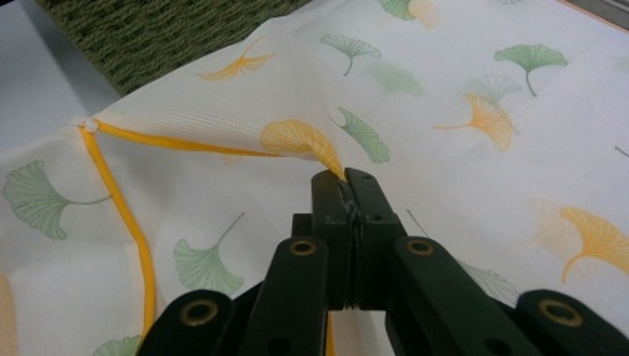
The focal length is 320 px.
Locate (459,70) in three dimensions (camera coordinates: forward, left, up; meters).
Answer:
(0.280, -0.127, 0.093)

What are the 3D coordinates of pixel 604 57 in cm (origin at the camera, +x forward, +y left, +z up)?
(27.8, -25.1, 10.4)

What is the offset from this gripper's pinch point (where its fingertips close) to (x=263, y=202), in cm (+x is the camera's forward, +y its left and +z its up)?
(12.0, 4.5, -1.1)

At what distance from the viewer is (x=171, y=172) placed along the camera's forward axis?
0.250 meters

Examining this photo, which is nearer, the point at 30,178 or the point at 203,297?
the point at 203,297

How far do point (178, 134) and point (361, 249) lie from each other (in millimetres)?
134

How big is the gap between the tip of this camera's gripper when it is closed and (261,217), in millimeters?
126

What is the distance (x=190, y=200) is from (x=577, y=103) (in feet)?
1.030

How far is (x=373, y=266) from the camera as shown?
0.083 metres

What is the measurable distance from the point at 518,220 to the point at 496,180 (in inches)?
1.24

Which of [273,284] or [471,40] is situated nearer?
[273,284]

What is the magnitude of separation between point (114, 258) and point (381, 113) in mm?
225

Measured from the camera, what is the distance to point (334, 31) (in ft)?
1.011

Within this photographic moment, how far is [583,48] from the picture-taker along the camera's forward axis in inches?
11.16

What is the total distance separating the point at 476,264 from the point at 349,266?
15.7 centimetres

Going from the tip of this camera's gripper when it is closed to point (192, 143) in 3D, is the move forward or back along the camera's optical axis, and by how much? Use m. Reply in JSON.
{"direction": "forward", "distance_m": 0.068}

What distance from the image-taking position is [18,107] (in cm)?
29.2

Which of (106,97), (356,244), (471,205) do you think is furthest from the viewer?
(106,97)

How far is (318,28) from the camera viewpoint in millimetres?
311

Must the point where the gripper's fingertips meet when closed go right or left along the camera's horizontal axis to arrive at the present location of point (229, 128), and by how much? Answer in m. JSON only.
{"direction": "left", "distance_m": 0.054}

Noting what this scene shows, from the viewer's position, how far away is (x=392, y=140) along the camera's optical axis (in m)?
0.252

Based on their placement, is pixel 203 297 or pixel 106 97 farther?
pixel 106 97

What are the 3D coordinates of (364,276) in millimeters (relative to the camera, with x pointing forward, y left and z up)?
(83, -13, -26)

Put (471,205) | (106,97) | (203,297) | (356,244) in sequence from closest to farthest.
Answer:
(203,297), (356,244), (471,205), (106,97)

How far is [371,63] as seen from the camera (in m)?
0.288

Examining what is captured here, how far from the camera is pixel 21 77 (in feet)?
1.011
